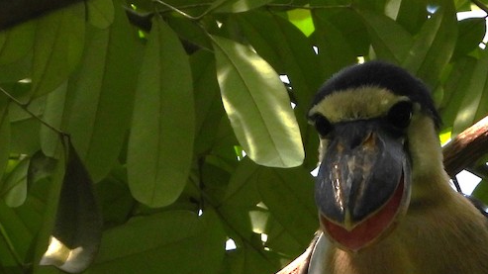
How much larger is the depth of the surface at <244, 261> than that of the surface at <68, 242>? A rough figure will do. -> 17 cm
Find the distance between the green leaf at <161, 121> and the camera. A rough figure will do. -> 102 cm
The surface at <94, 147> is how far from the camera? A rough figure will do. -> 104 cm
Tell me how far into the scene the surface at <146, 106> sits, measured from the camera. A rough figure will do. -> 101 cm
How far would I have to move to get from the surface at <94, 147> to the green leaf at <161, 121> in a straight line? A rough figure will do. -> 5 cm
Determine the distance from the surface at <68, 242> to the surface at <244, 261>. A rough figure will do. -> 20 cm
